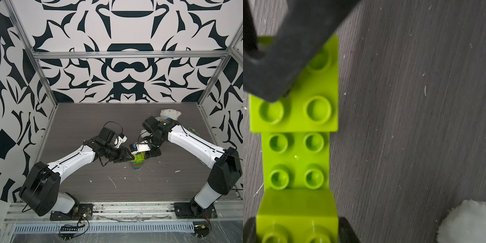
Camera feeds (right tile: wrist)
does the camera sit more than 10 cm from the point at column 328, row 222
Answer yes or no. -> No.
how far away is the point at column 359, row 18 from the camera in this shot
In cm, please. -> About 20.9 cm from the camera.
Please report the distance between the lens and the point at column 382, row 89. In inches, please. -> Close to 9.1 in.
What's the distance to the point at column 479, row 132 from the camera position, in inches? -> That's 10.7 in.
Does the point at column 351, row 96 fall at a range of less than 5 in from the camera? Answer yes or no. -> No.
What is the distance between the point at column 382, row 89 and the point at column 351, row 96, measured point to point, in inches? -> Somewhere around 1.3 in.
